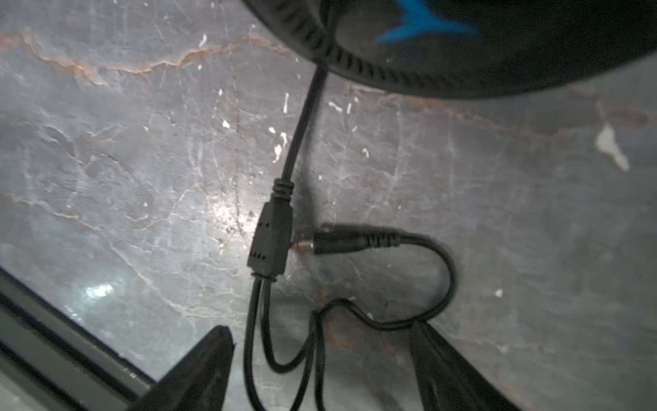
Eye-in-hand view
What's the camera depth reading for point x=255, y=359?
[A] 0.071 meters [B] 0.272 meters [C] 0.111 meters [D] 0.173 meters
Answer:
C
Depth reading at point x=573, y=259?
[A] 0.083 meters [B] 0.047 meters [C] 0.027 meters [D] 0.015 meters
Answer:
A
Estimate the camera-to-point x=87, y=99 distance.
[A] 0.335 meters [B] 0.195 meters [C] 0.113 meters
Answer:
C
